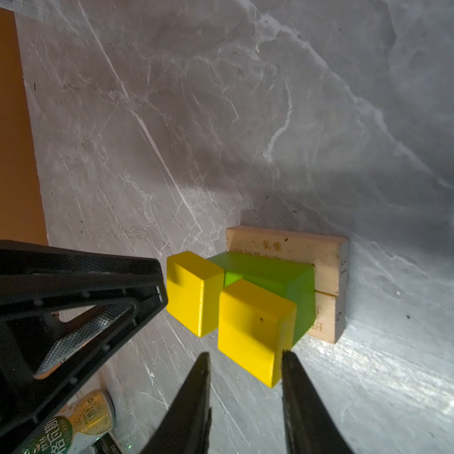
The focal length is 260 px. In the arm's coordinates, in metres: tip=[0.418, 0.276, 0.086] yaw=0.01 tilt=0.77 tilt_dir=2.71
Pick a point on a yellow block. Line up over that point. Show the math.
Yellow block: at (256, 314)
Where the gripper would land: (259, 353)
Gap right in the picture ~ -0.002 m
Gap up in the picture ~ 0.015 m
Picture right, in the arm's axes = (cos(yaw), sin(yaw)) = (cos(0.01), sin(0.01)) = (1.000, 0.010)
Picture up, in the arm's axes = (-sin(yaw), cos(yaw)) = (-0.010, 1.000)
Move = gap right * picture right + gap up * picture up = -0.002 * (1.000, 0.010) + 0.015 * (-0.010, 1.000) = (-0.002, 0.015) m
Goal = tip + move = (0.418, 0.276) + (-0.002, 0.015) = (0.416, 0.291) m
Length of the move = sqrt((-0.002)**2 + 0.015**2) = 0.015 m
Lined up before the move (within 0.02 m)? 0.015 < 0.02, so yes
